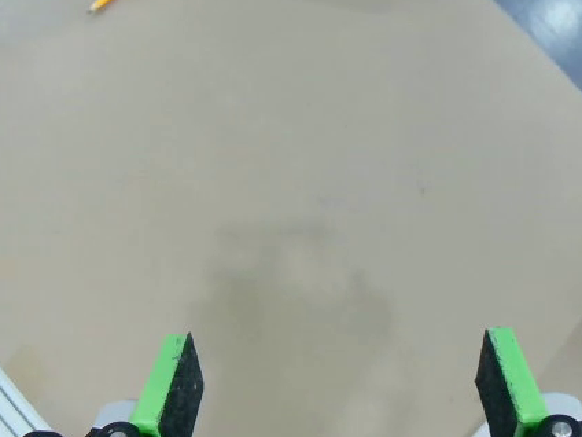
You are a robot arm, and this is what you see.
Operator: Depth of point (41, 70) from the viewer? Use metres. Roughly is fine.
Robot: 0.43m
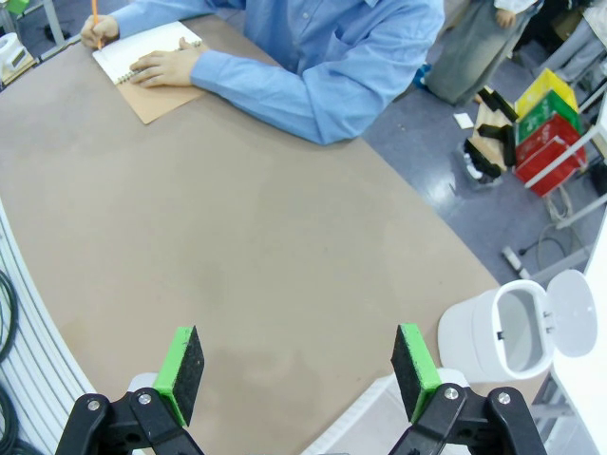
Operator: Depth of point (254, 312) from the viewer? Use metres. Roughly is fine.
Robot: 0.46m
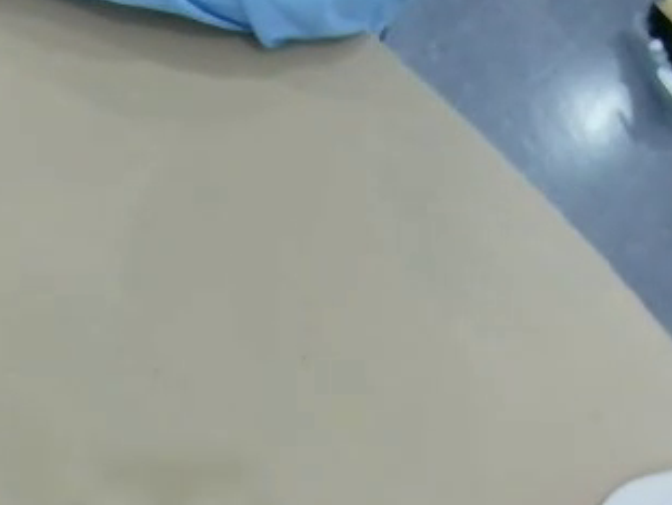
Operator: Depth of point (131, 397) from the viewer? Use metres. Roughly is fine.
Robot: 0.43m
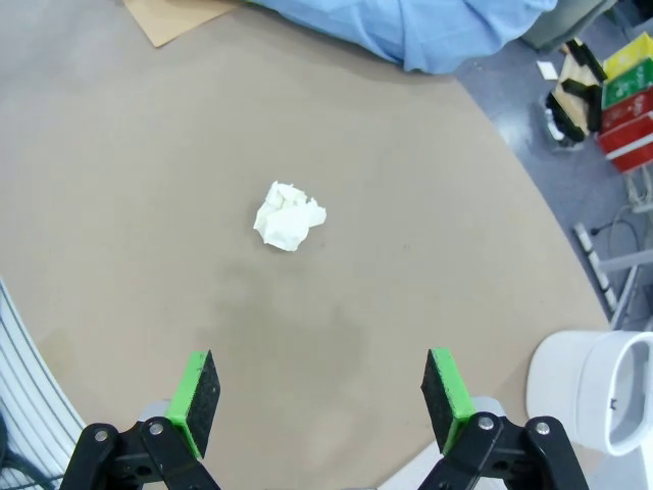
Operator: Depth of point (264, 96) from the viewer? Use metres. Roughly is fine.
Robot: 0.38m
